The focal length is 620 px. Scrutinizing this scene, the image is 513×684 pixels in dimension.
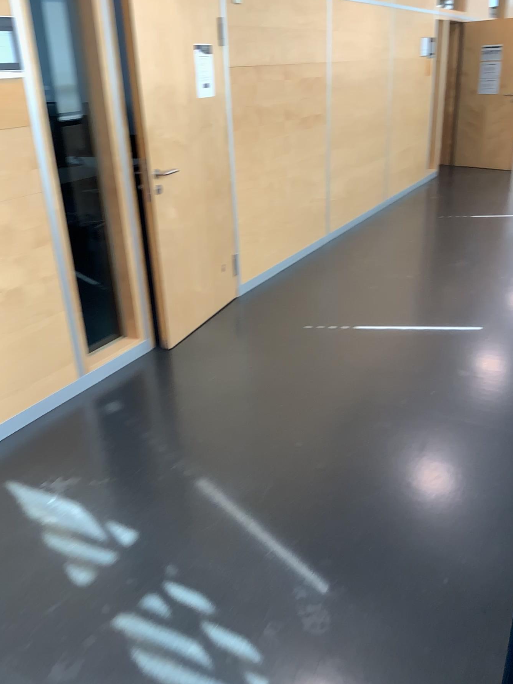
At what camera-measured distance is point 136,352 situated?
3649mm

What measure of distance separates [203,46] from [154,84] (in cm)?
58

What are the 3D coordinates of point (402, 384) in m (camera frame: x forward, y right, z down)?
(3.21, 0.76, 0.22)

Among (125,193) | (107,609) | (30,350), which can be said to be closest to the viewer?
(107,609)

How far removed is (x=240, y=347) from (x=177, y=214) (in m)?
0.89

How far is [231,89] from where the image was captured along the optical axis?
4109mm

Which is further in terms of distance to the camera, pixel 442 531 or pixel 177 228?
pixel 177 228

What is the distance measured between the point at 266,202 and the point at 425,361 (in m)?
1.95

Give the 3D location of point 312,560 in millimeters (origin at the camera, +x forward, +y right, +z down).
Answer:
(2100, 191, 739)

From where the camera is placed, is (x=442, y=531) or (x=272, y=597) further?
(x=442, y=531)

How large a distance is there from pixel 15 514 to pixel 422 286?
10.6ft

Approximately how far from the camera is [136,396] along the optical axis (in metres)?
3.22

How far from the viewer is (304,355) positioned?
3565 mm

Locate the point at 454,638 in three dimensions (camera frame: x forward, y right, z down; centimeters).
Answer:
(179, 57, 85)

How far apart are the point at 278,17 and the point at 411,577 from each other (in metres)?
3.89

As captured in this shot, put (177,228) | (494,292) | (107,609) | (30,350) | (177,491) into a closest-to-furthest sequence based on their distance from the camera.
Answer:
(107,609) → (177,491) → (30,350) → (177,228) → (494,292)

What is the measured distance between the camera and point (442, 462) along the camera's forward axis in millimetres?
2574

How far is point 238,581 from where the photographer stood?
2.04 meters

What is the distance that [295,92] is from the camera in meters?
4.72

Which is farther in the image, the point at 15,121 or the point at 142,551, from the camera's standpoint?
the point at 15,121

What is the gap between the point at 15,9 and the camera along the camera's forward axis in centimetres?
254

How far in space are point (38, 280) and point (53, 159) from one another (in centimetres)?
57

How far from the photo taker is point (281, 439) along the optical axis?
2.79 metres
